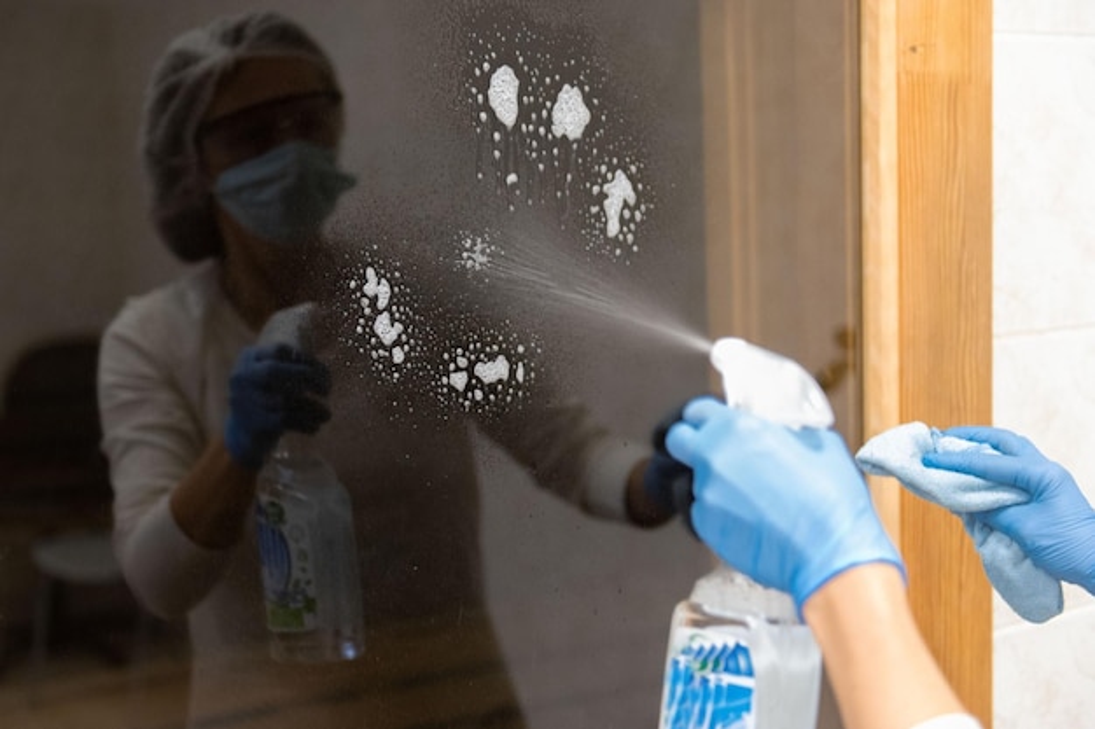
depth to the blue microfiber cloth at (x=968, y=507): 89.9 centimetres.
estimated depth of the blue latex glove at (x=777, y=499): 87.3 centimetres.
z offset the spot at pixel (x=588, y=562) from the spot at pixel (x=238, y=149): 12.6 centimetres.
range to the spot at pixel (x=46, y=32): 73.7 centimetres.
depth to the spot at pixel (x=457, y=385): 85.3 centimetres.
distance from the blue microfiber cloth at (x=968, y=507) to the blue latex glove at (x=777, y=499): 11.3 centimetres.
